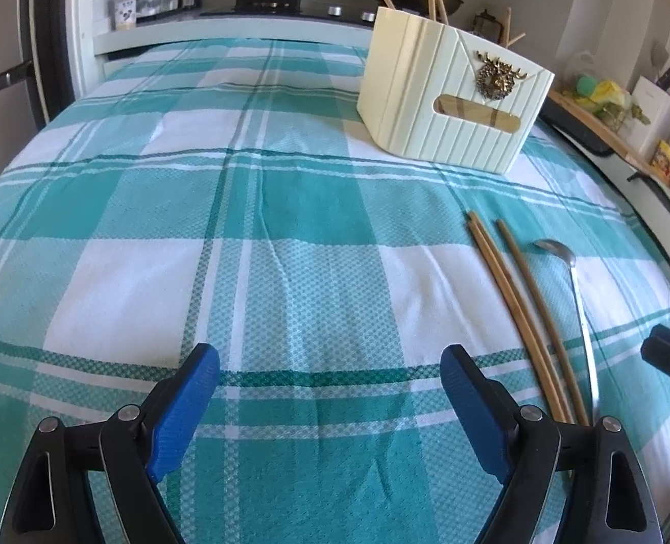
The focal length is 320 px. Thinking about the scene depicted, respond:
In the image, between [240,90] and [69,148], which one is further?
[240,90]

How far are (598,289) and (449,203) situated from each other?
15.9 cm

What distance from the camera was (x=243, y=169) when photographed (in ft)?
0.689

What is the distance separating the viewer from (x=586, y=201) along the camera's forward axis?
30.9cm

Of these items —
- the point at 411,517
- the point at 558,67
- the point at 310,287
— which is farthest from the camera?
the point at 558,67

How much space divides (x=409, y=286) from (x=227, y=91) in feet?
1.000

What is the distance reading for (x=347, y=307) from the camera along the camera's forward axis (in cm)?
15.2

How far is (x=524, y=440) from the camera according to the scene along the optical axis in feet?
0.198

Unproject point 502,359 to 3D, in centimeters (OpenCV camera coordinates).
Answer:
(8.7, 4.6, 14.3)

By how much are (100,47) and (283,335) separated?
0.803 meters

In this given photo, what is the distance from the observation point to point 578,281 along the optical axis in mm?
201

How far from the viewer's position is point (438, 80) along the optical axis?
20.5 centimetres

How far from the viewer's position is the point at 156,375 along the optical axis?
11.2 centimetres

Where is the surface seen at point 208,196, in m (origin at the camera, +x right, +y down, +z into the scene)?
(-0.080, -0.048, 0.186)

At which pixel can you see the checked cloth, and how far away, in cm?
[136, 212], 16.8 cm

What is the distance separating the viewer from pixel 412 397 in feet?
0.415

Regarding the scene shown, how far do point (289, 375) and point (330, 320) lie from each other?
33 mm

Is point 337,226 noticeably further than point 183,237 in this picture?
Yes
